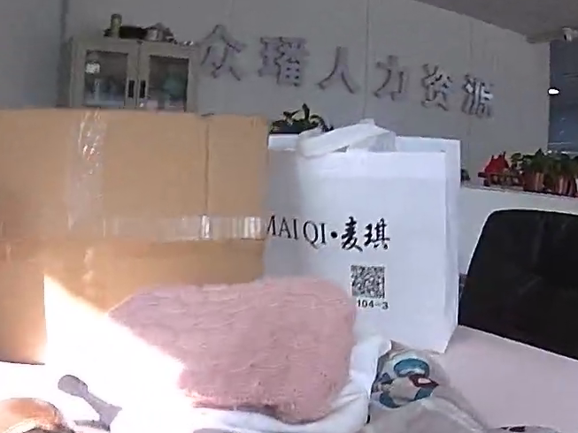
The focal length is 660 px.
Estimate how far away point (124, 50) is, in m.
3.828
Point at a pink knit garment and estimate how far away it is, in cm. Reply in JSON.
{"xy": [269, 345], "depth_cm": 51.4}
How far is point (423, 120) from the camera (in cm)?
536.2
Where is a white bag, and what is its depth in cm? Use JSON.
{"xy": [362, 201], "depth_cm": 80.9}
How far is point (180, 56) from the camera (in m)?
4.023
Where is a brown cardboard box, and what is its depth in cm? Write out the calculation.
Pixel: (92, 209)
Edge pixels: (85, 110), (85, 327)
Size in pixels = 327 - 110 = 217 px
Physical size ≈ 24.3 cm
Distance from the camera = focal length × physical size / size in pixels = 660 × 24.3 / 217 = 73.9 cm
